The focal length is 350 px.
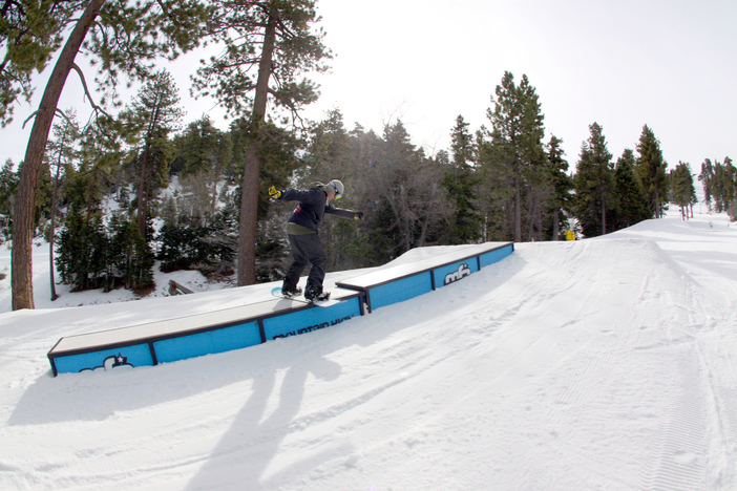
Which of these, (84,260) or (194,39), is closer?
(194,39)

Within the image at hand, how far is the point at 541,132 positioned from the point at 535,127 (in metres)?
0.57

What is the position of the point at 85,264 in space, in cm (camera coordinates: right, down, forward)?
(-1936, 133, 2416)

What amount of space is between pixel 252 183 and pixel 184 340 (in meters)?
10.4

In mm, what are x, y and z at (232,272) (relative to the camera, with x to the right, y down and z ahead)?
(-9756, 1921, 25328)

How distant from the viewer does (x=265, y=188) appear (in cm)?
1546

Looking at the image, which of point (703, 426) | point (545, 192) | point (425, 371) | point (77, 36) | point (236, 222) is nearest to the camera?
point (703, 426)

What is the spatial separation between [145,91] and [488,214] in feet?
101

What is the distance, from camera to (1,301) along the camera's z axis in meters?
22.6

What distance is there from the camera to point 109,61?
9.29 m

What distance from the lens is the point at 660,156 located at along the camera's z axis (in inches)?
1710

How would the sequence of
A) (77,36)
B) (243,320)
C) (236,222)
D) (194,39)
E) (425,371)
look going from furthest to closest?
(236,222)
(194,39)
(77,36)
(243,320)
(425,371)

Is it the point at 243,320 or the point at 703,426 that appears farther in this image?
the point at 243,320

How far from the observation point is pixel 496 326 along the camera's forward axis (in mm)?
4254

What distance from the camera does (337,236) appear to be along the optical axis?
2023cm

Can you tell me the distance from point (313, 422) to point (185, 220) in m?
30.5

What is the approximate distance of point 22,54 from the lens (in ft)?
24.0

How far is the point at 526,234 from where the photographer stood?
34.5 meters

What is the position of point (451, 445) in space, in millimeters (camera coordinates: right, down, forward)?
(533, 1278, 2256)

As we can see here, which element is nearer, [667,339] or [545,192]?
[667,339]

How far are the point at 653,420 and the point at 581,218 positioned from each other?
149 ft

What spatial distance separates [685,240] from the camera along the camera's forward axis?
17047mm

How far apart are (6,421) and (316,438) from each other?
246 centimetres
